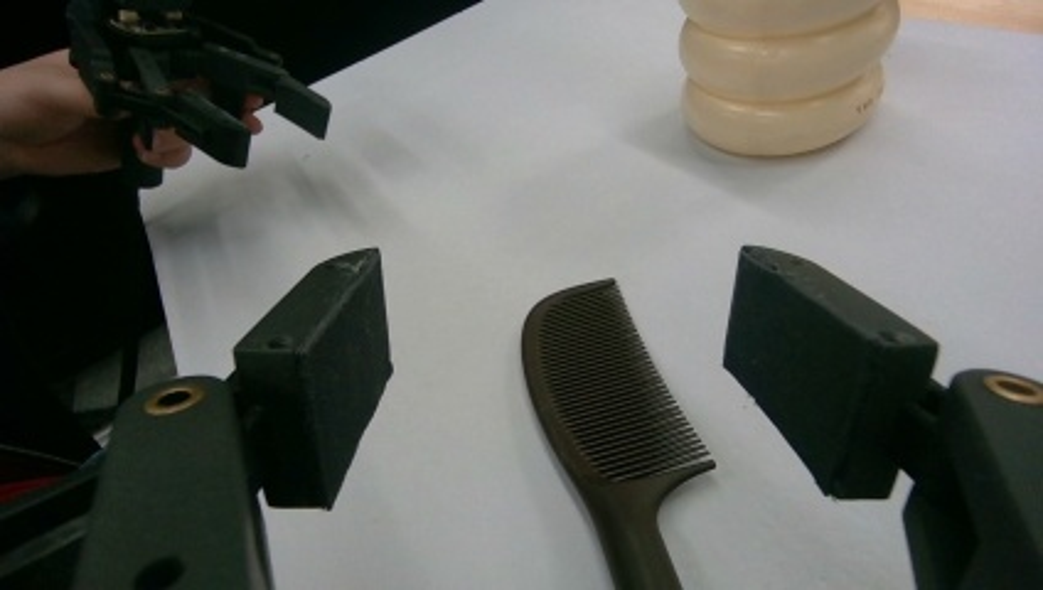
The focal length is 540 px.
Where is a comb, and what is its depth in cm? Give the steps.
Location: (616, 394)
Opposite edges: (562, 466), (680, 411)
Size in pixels = sqrt((680 - 562)^2 + (466 - 411)^2) = 130 px
Real size ≈ 4.9 cm
Depth = focal length * real size / size in pixels = 540 * 4.9 / 130 = 20.4 cm
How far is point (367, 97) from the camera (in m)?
0.486
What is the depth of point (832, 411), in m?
0.081
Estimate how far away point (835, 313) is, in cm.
8.1
